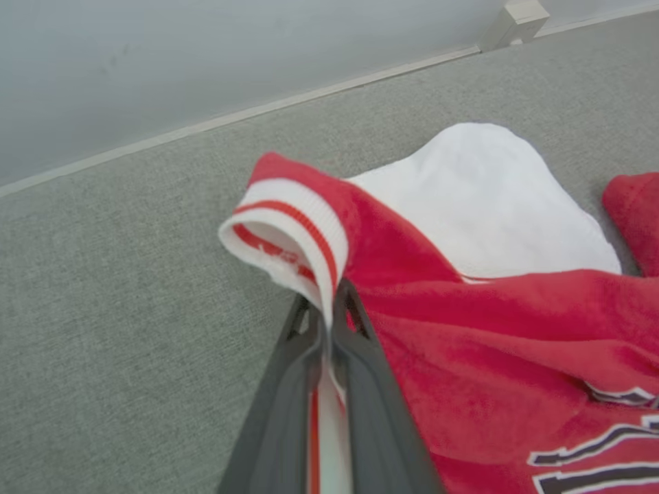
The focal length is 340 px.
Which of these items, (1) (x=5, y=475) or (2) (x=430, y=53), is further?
(2) (x=430, y=53)

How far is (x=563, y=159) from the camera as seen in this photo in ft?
0.695

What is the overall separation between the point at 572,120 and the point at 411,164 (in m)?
0.130

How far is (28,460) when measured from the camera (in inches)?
4.57

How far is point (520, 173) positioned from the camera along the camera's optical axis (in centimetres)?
18.7

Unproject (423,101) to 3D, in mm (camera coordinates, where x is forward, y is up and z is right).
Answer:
(208, 90, 58)

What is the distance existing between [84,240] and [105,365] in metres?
0.059

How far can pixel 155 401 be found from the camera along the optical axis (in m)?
0.128

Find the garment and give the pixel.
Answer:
(533, 328)

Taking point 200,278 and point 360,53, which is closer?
point 200,278

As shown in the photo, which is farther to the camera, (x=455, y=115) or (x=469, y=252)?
(x=455, y=115)

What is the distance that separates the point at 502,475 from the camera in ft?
0.446

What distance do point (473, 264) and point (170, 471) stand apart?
6.22 inches

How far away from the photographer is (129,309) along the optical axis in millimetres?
140

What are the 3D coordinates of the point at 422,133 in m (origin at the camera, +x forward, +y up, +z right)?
(0.201, 0.067, 0.055)

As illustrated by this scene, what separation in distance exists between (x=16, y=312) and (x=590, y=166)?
1.037 ft

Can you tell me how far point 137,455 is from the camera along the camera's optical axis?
4.81 inches

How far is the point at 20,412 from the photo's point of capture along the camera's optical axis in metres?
0.120
